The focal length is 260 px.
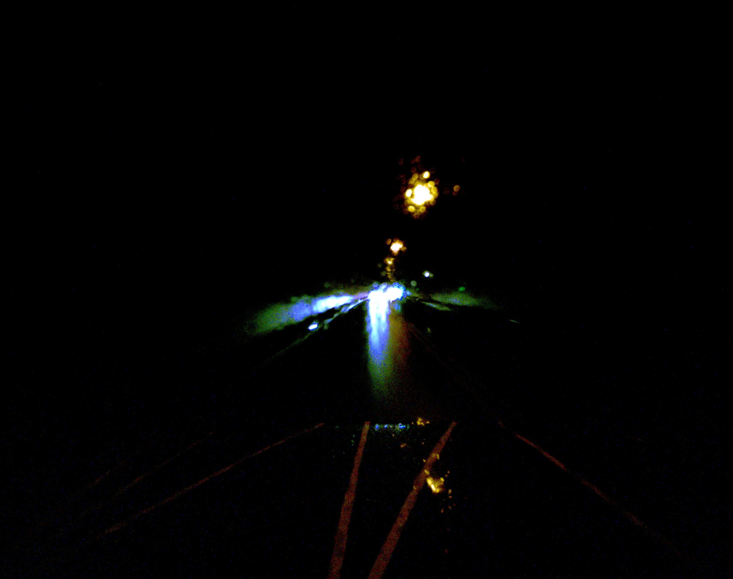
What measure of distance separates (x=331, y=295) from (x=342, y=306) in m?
3.34

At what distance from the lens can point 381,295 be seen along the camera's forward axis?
141 feet

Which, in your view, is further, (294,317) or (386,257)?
(386,257)

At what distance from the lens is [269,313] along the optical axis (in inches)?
357

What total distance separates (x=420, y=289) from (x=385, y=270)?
24.7 feet

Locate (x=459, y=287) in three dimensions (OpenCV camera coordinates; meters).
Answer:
(7.30, -0.40, 20.53)

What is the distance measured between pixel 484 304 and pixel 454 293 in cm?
626

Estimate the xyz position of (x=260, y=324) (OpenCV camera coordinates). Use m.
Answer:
(-3.42, 1.02, 8.18)

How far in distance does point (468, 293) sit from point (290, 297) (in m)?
12.7

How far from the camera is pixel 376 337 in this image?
9203mm

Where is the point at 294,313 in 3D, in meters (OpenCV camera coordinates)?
(-3.33, 0.97, 11.64)

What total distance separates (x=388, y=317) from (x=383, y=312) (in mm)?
2846

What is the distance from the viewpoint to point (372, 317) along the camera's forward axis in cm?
1579

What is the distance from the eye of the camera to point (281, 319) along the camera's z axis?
10.0 m

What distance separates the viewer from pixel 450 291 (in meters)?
22.9

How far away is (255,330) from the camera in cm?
775

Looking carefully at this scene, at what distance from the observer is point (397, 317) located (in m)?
15.5

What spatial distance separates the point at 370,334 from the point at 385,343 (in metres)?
1.94

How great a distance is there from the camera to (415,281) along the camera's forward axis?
48678 millimetres
